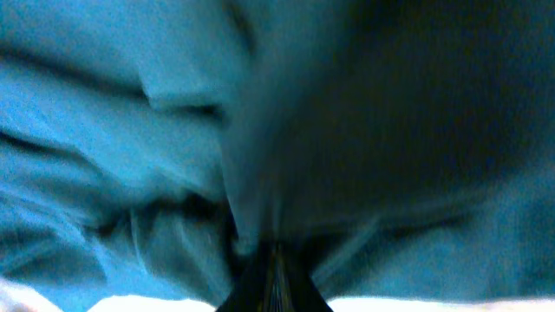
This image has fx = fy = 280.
<question>What is the distance that the fingertips are from the garment seen at (328, 125)?</question>
<answer>That's about 5.2 cm.</answer>
